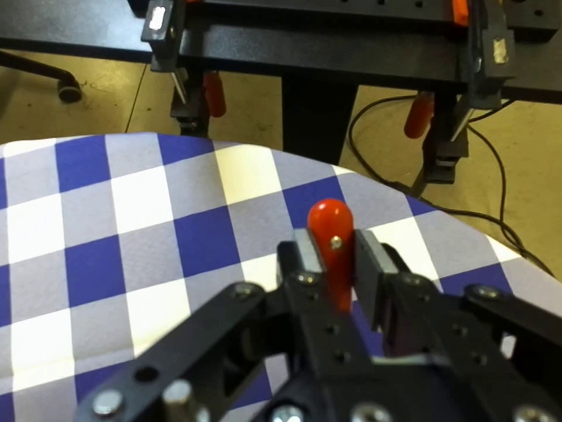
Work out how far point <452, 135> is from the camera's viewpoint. 33.5 centimetres
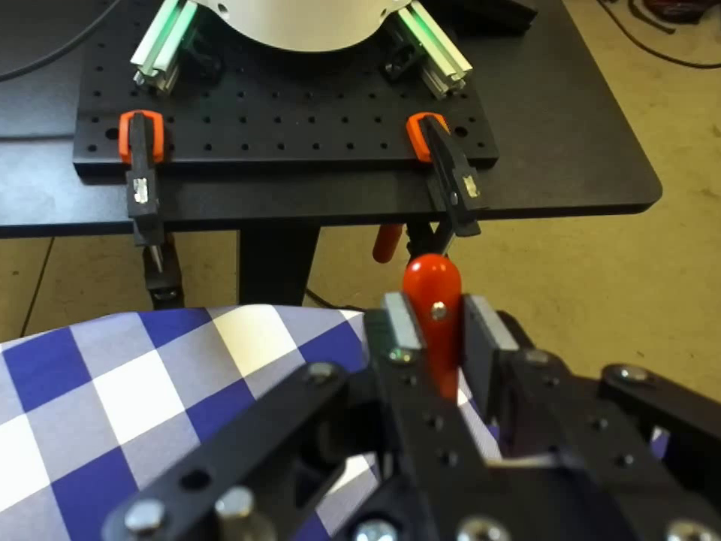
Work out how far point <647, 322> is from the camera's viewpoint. 141.7 centimetres
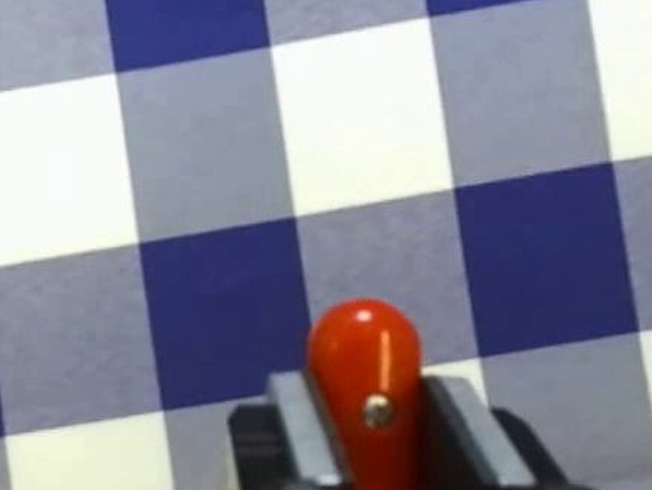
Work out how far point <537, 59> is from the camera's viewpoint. 28.8 centimetres
